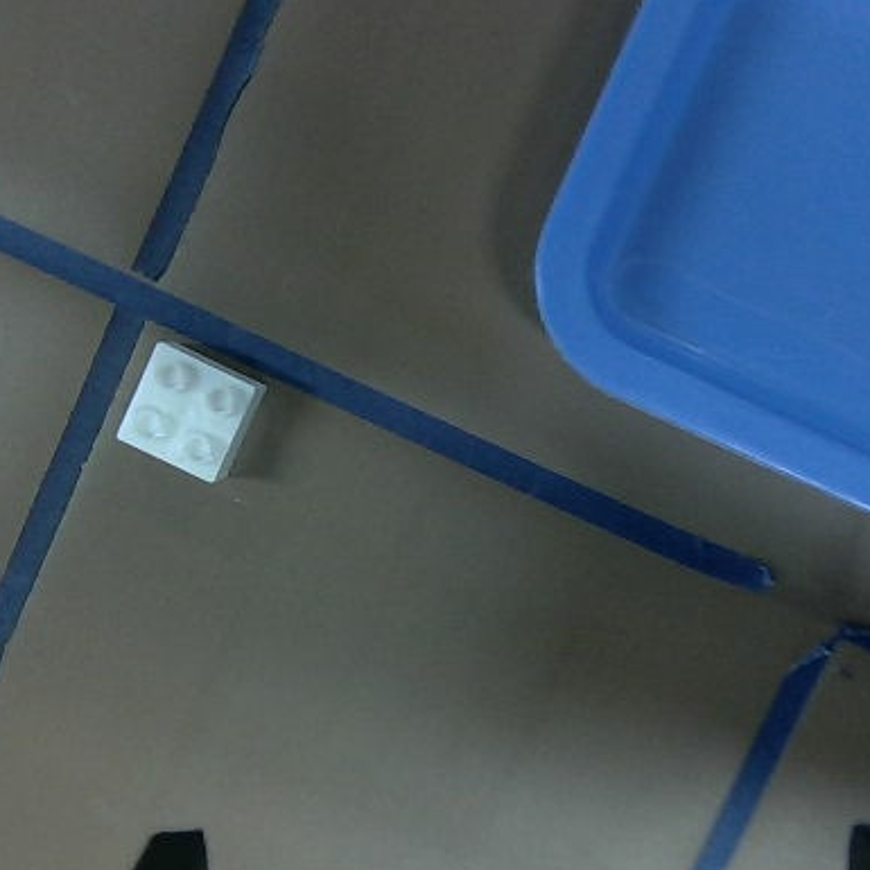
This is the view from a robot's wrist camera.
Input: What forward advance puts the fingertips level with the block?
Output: Approximately 15.2 cm
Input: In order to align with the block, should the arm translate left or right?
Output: Left
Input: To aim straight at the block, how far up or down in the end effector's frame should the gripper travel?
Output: Up: 5.9 cm
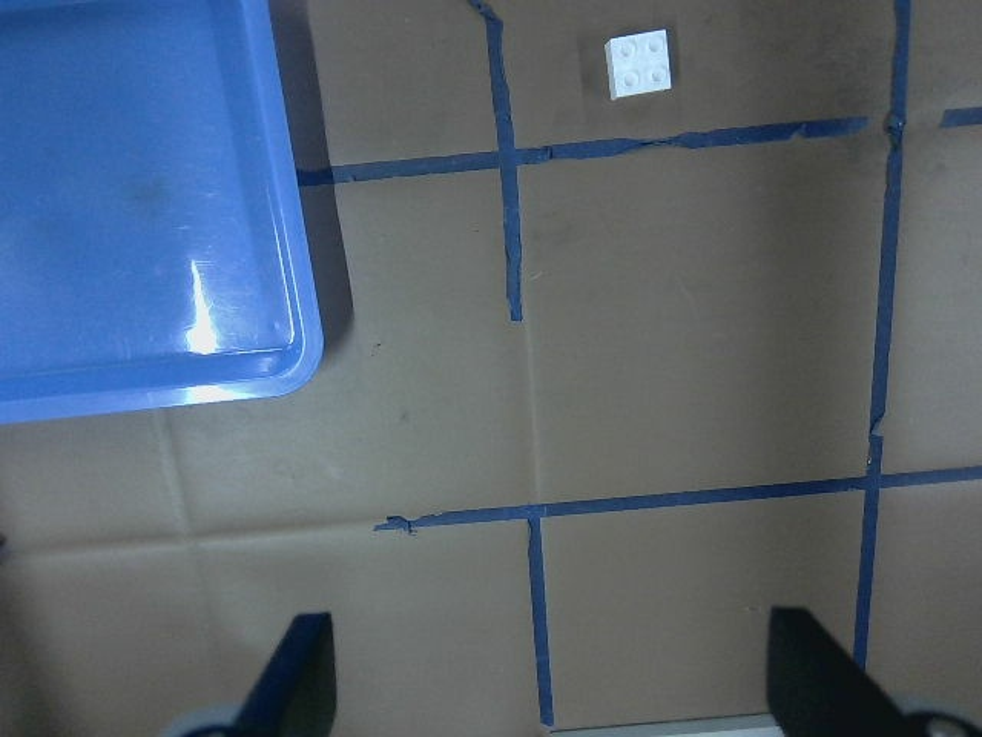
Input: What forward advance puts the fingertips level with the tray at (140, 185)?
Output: Approximately 29.4 cm
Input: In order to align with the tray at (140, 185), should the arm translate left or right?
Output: Left
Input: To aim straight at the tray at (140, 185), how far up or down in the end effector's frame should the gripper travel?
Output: Up: 14.5 cm
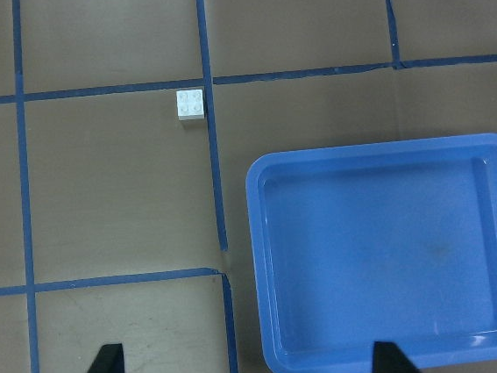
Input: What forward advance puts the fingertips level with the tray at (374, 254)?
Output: Approximately 34.5 cm
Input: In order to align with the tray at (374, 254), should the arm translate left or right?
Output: Right
